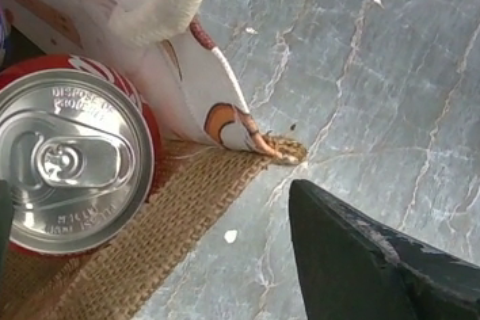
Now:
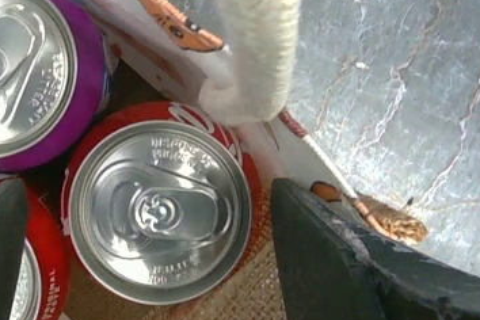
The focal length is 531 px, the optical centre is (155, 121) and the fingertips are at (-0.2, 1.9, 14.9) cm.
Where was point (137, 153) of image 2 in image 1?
[38, 102]
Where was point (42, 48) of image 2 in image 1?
out of view
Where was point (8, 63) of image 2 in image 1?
out of view
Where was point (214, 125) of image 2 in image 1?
[114, 76]
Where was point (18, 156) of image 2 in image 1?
out of view
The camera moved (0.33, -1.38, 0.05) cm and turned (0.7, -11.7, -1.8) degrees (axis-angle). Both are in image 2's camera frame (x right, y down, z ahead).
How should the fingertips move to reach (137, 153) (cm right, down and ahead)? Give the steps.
Match in image 1: (38, 102)
Lens distortion: small
Corrected for the turn = (38, 102) rotated by (-0.7, 11.7, 1.8) degrees = (149, 107)
Disparity in y = 107 - 153 = -46 px
Pixels from centre = 107 - 121 = -14 px
Depth = (focal length · move down - pixels from centre · move ahead) / disparity = (531 · (-1.38) - (-14) · 0.05) / (-46) = (-732.78 - (-0.7)) / (-46) = -732.08 / (-46) = 15.9 cm
Right of the camera = (x - centre x) · depth / focal length = (137 - 155) · 15.9 / 531 = -0.5 cm
Down from the camera = (y - centre y) · depth / focal length = (153 - 121) · 15.9 / 531 = 1.0 cm
Offset = (right, down, depth) - fingertips = (-0.5, 1.0, 15.9) - (-0.2, 1.9, 14.9) = (-0.3, -0.9, 1.0) cm
Between the fingers? maybe
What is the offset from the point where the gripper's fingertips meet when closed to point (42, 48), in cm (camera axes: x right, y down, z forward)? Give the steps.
Match in image 1: out of view, so can't triangulate
Depth by eye ≈ 15.8 cm
Right of the camera = (x - centre x) · depth / focal length = (42 - 155) · 15.8 / 531 = -3.4 cm
Down from the camera = (y - centre y) · depth / focal length = (48 - 121) · 15.8 / 531 = -2.2 cm
Offset = (right, down, depth) - fingertips = (-3.4, -2.2, 15.8) - (-0.2, 1.9, 14.9) = (-3.2, -4.1, 0.9) cm
Between the fingers? no
